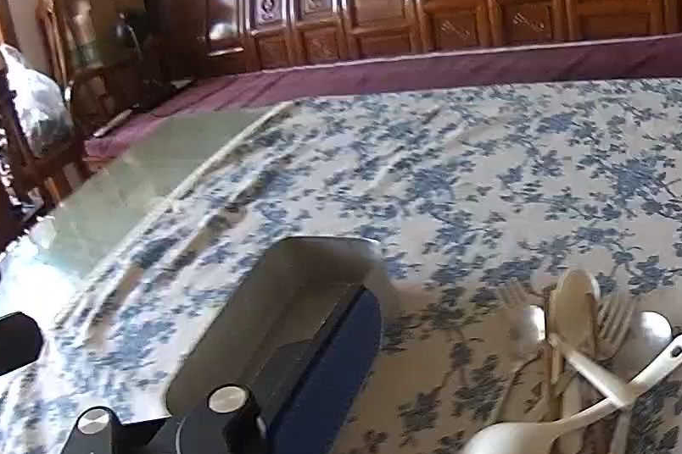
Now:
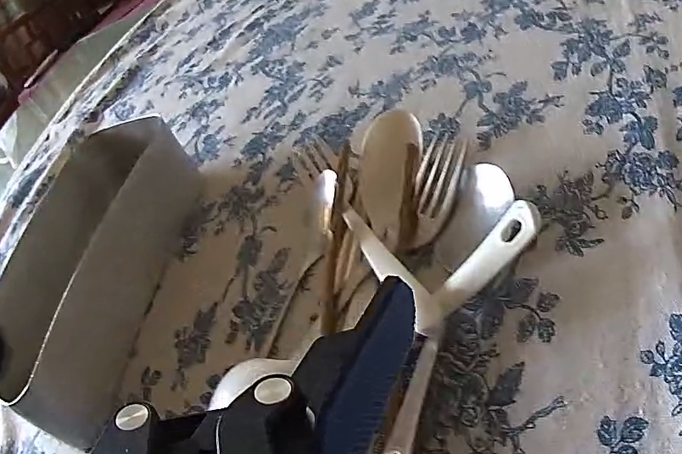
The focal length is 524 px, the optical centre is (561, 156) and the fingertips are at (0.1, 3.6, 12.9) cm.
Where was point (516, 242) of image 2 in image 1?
[679, 358]
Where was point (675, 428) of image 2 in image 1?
out of view
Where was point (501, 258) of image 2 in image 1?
[669, 367]
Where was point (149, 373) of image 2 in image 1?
[374, 434]
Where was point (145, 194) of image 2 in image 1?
[370, 302]
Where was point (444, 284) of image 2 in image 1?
[632, 380]
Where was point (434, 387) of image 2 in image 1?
[629, 440]
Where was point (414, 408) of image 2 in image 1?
[619, 452]
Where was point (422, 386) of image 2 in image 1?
[622, 440]
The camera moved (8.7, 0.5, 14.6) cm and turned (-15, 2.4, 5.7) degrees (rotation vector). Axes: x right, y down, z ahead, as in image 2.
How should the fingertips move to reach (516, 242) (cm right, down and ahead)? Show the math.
In image 1: (679, 358)
Lens distortion: too large to triangulate
Depth ~ 19.1 cm
Right of the camera = (x - centre x) * depth / focal length = (516 - 561) * 19.1 / 524 = -1.6 cm
Down from the camera = (y - centre y) * depth / focal length = (242 - 156) * 19.1 / 524 = 3.1 cm
From the fingertips = (right, down, depth) - fingertips = (-1.6, 3.1, 19.1) - (0.1, 3.6, 12.9) = (-1.7, -0.5, 6.2) cm
Between the fingers? no
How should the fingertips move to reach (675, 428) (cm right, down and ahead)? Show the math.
In image 1: out of view, so can't triangulate
Depth ~ 15.4 cm
Right of the camera ~ 3.8 cm
Down from the camera ~ 9.0 cm
From the fingertips = (right, down, depth) - fingertips = (3.8, 9.0, 15.4) - (0.1, 3.6, 12.9) = (3.7, 5.4, 2.5) cm
Between the fingers? no
